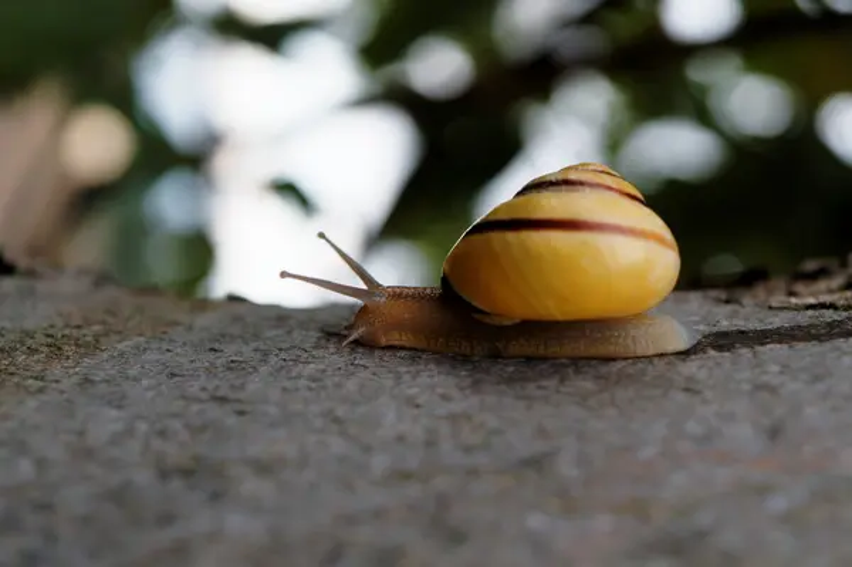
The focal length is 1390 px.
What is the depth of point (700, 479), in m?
0.094
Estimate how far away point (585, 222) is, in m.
0.127
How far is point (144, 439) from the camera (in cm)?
10.2
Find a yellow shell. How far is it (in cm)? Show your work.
Pixel: (567, 252)
Opposite edges: (445, 266), (672, 238)
Apparent size = sqrt((672 - 445)^2 + (266 - 238)^2) = 229 px
True size: about 2.1 cm
Distance from the camera = focal length * true size / apparent size = 1390 * 2.1 / 229 = 12.7 cm
